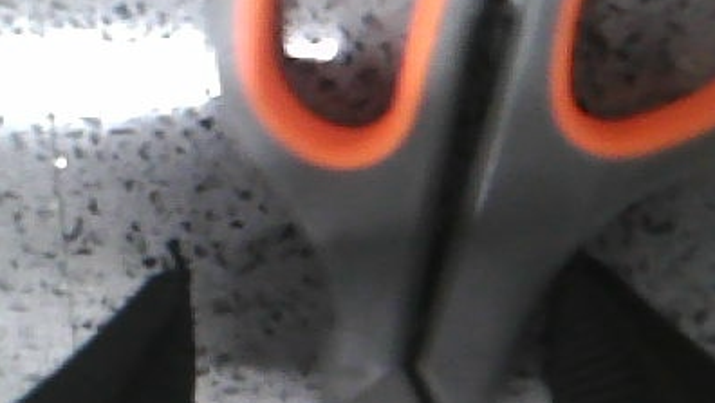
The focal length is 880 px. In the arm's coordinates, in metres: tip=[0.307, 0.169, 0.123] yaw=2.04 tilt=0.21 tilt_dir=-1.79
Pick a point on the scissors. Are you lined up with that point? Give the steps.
Scissors: pixel (434, 295)
Spot straight below the gripper: (387, 319)
Error right in the image ≈ 0.007 m
Error up in the image ≈ 0.002 m
Image right, in the arm's axes = (cos(yaw), sin(yaw)) = (cos(2.04), sin(2.04)) = (-0.452, 0.892)
Image up, in the arm's axes = (-sin(yaw), cos(yaw)) = (-0.892, -0.452)
Move = error right · image right + error up · image up = 0.007 · (-0.452, 0.892) + 0.002 · (-0.892, -0.452) = (-0.005, 0.005) m
Target = tip + move = (0.307, 0.169) + (-0.005, 0.005) = (0.302, 0.174) m
Length of the move = √((-0.005)² + 0.005²) = 0.007 m
Lined up (within 0.02 m)? 0.007 < 0.02, so yes
